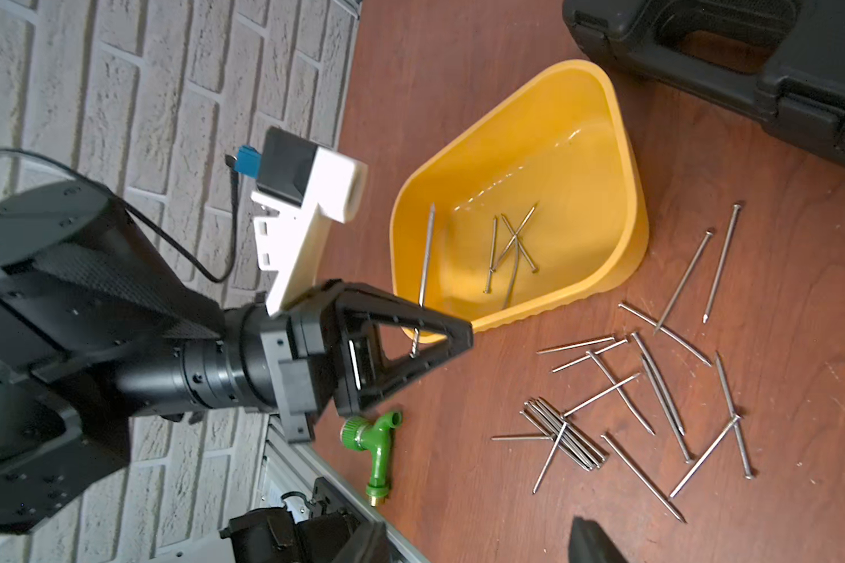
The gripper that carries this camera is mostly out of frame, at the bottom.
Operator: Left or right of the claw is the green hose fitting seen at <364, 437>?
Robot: left
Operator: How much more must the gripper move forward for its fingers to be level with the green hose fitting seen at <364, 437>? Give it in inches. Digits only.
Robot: 11.7
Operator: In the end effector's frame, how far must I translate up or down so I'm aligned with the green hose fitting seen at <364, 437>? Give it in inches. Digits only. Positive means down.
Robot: 9.1
